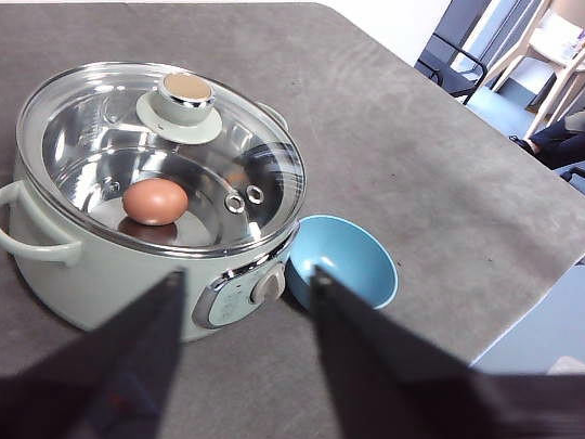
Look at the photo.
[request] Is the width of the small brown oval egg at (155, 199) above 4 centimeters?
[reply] Yes.
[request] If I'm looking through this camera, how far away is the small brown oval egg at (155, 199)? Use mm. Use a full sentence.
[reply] The small brown oval egg at (155, 199) has a depth from the camera of 459 millimeters.
